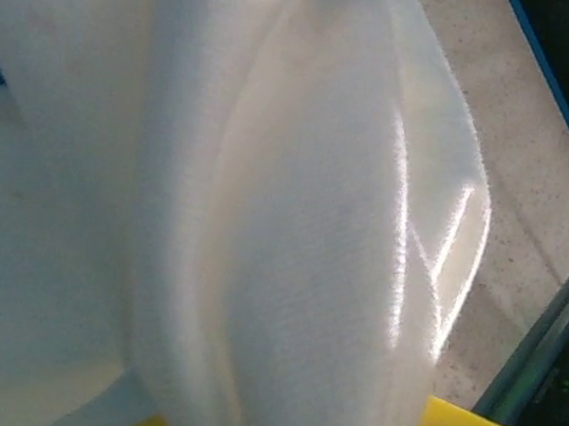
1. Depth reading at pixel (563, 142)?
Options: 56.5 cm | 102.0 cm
56.5 cm
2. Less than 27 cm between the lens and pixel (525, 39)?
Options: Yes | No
No
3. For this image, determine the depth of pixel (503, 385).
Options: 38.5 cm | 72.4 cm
38.5 cm
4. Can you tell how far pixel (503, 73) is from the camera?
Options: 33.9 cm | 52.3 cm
52.3 cm
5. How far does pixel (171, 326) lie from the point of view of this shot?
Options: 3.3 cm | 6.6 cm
6.6 cm
